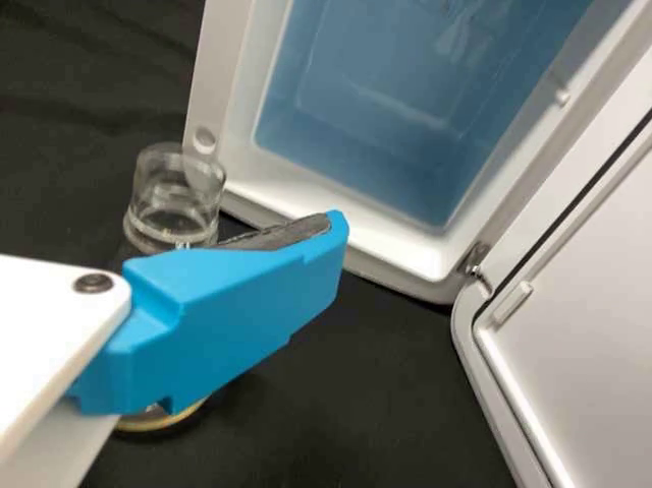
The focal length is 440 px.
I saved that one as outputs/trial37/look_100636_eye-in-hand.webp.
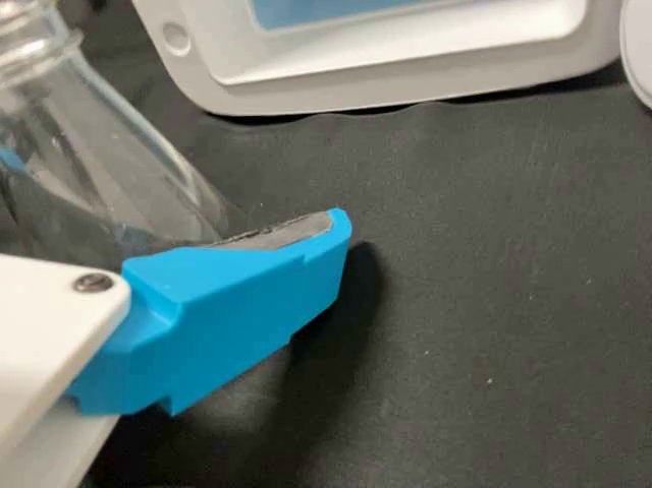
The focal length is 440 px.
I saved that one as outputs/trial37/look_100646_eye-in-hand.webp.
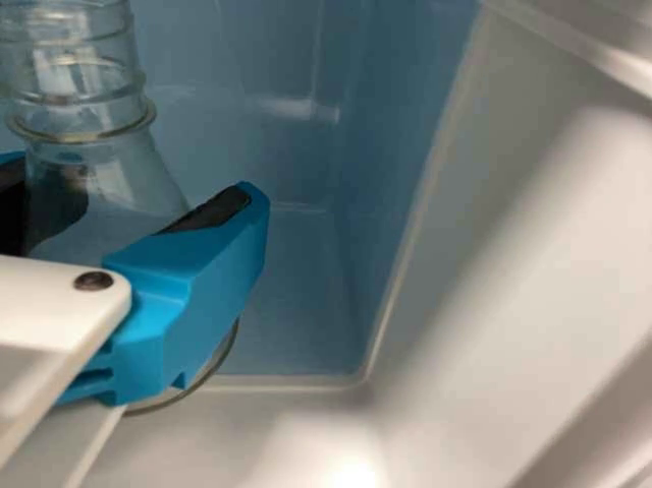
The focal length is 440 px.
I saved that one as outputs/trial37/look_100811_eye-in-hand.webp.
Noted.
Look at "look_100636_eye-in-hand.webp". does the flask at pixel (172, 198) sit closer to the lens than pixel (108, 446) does Yes.
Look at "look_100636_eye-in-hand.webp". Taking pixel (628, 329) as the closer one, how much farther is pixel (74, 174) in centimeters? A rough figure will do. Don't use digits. Thirteen centimetres.
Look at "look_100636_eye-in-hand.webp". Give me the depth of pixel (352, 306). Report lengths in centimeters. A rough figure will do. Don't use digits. Thirty-five centimetres.
